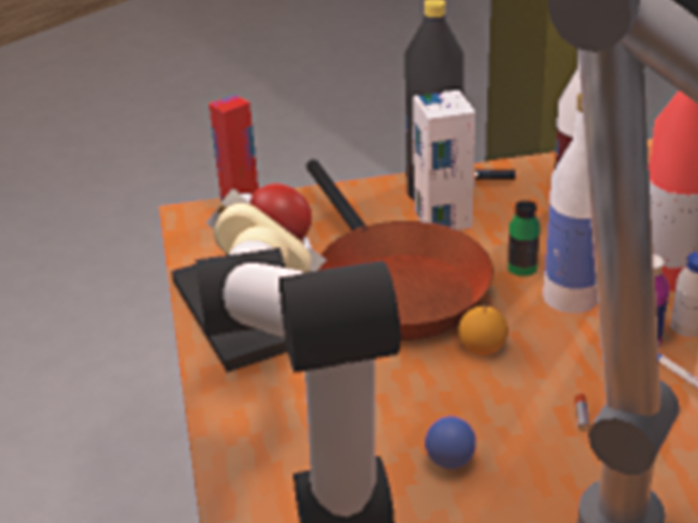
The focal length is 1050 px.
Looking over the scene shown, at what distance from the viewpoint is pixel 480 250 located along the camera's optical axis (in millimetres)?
1432

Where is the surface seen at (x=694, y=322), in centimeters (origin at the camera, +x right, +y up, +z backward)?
(44.3, -7.9, -130.8)

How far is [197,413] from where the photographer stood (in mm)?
1254

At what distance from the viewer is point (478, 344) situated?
1.284 metres

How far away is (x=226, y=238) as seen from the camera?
102.6cm

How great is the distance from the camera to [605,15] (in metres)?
0.755

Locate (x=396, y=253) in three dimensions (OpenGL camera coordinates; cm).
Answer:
(6.9, 1.2, -149.8)

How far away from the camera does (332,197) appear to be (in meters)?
1.538

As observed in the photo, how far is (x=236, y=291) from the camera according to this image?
85.4cm

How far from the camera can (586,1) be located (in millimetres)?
758

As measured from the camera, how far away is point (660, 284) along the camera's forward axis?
1.254 m

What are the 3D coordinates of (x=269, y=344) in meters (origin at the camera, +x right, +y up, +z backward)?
(-0.096, -0.102, -1.320)
